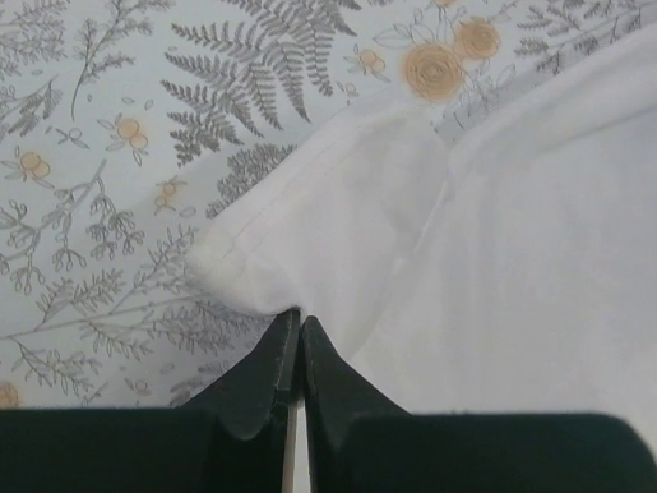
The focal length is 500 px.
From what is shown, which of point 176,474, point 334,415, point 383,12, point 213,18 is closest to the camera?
point 176,474

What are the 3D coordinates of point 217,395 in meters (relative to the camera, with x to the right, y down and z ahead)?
(-0.019, 0.026, 0.085)

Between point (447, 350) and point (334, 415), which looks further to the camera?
point (447, 350)

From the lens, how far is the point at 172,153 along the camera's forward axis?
0.292 metres

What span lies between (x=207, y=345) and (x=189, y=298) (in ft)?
0.094

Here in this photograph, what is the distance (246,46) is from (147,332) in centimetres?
18.3

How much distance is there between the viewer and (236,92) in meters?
0.306

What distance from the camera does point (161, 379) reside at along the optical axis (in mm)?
270

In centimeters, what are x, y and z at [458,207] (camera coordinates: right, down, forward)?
(8.1, -2.4, 31.7)

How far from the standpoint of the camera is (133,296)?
0.902 ft

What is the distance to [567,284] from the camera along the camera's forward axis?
0.321 m

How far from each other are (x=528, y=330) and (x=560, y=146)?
123 mm

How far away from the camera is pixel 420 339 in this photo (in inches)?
11.75

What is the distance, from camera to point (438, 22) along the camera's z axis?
337 mm

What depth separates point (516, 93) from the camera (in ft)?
1.107

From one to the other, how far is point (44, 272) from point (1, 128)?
88 mm

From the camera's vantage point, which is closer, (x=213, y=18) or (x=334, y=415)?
(x=334, y=415)

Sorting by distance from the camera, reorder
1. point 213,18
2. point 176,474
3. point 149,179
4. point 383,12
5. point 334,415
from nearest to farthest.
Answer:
point 176,474, point 334,415, point 149,179, point 213,18, point 383,12

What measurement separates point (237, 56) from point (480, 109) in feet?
0.518

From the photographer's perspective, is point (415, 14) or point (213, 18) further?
point (415, 14)

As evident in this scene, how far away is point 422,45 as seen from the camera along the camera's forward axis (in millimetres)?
333

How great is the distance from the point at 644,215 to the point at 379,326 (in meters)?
0.196

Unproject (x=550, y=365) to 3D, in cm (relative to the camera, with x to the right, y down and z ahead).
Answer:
(13.6, 7.3, 31.0)
